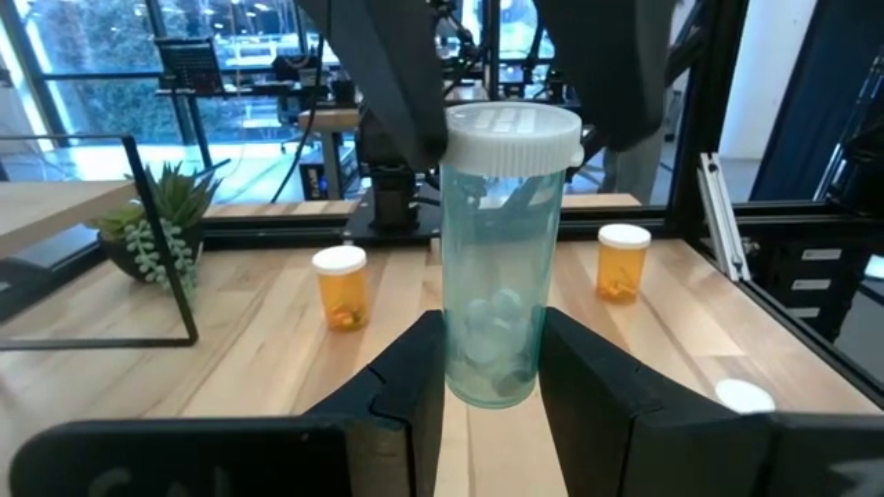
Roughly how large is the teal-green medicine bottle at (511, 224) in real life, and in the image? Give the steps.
Actual size ≈ 6.5 cm
Edges: (511, 101), (511, 406)
Apparent size = 406 - 101 = 305 px
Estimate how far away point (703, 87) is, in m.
0.486
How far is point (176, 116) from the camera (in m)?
3.456
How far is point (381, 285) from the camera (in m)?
0.473
